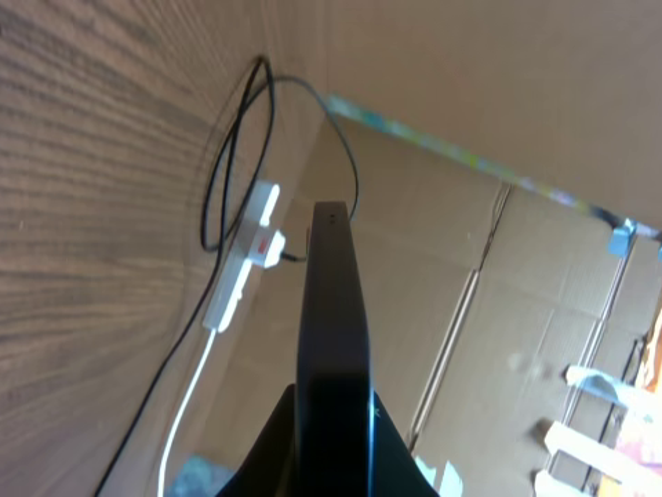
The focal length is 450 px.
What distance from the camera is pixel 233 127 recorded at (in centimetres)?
40.0

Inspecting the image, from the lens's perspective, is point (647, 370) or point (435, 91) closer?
point (435, 91)

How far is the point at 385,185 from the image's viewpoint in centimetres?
101.6

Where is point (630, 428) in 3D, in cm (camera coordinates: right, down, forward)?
(69.1, 41.5, 100.9)

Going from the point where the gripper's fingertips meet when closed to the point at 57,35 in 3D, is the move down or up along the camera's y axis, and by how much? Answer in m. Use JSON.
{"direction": "up", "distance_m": 0.114}

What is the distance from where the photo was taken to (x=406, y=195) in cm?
101.5

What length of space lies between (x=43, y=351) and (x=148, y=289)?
117 millimetres

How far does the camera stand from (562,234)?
101.5 cm

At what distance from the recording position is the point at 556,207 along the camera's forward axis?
1016mm

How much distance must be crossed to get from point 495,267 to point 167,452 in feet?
2.476

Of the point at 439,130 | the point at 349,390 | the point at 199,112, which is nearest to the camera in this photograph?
the point at 349,390

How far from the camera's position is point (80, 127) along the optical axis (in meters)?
0.202

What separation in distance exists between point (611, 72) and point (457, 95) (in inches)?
9.50

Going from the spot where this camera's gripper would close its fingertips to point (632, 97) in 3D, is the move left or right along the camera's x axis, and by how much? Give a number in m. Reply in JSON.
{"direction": "right", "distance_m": 0.384}

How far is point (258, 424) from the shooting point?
992mm

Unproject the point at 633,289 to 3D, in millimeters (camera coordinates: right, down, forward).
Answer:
(700, 94, 1014)

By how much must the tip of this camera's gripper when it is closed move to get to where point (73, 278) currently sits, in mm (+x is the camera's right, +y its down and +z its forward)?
(-140, -18, 149)

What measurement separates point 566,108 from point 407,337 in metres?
0.568

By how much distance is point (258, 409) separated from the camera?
3.253 feet

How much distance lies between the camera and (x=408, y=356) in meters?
1.003

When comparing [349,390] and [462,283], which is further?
[462,283]

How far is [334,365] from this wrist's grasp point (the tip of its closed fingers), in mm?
33

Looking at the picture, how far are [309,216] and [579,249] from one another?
0.624m

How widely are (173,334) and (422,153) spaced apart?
0.731 meters

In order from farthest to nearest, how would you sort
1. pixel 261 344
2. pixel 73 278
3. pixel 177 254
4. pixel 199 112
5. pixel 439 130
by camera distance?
pixel 261 344 > pixel 439 130 > pixel 177 254 > pixel 199 112 > pixel 73 278

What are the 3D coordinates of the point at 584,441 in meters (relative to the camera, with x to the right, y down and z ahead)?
(0.579, 0.441, 1.005)

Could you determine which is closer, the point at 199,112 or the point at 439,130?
the point at 199,112
